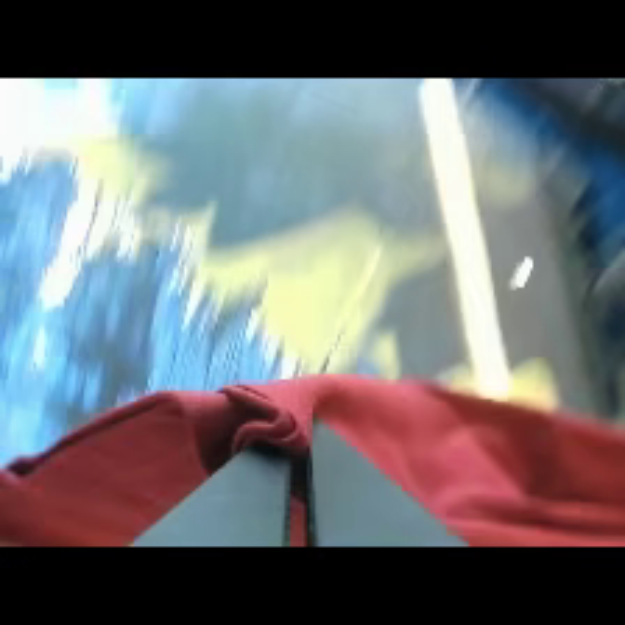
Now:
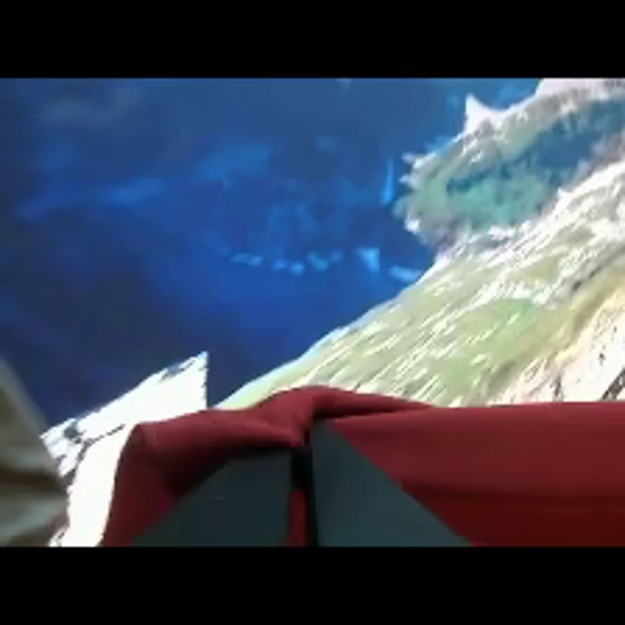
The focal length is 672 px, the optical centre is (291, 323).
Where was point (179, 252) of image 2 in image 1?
out of view
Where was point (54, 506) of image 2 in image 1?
out of view
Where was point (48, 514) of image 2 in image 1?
out of view
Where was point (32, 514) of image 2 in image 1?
out of view
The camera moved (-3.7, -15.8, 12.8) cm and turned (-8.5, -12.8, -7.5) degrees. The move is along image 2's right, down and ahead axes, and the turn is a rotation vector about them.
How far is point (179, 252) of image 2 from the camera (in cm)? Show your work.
In image 1: out of view, so can't triangulate
Depth: about 41.5 cm
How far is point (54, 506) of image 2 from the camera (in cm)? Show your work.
In image 1: out of view, so can't triangulate
Depth: about 35.1 cm
